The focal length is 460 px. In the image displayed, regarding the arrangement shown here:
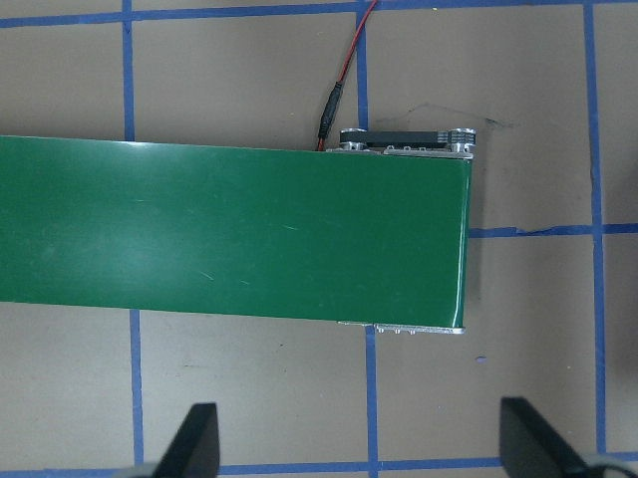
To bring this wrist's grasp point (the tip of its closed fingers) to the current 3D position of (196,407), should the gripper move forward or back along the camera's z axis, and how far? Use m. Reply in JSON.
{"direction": "back", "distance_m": 0.019}

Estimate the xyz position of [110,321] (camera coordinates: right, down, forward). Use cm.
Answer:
(-22.4, 8.9, 48.0)

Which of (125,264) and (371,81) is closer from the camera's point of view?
(125,264)

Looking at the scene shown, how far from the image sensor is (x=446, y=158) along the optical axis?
0.406 metres

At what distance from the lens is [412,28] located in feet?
1.562

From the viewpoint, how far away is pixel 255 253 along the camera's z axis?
41.2 centimetres

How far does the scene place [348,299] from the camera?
0.409m

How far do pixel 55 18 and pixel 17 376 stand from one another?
37.8 cm

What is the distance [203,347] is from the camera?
0.480 metres

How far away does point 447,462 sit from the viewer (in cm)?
48.1

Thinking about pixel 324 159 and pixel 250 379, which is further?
pixel 250 379

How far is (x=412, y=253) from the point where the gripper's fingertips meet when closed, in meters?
0.262

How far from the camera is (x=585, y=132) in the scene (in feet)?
1.564

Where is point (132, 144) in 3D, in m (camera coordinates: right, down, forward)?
(-0.173, -0.082, 0.413)

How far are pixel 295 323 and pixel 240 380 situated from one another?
0.083 meters

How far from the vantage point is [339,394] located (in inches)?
18.91

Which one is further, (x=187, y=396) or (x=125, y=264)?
(x=187, y=396)

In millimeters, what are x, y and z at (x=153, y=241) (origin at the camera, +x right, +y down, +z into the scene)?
(-154, 5, 414)

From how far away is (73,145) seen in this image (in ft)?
1.353

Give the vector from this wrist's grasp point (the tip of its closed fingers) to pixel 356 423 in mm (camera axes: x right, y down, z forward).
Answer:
(22, 136, 321)

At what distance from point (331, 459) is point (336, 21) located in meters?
0.456

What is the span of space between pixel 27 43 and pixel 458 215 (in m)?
0.471

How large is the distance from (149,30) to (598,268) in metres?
0.529

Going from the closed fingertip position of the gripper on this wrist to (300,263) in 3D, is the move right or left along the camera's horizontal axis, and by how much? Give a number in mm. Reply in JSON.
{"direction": "left", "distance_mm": 33}

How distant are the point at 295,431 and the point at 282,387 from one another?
0.157 feet
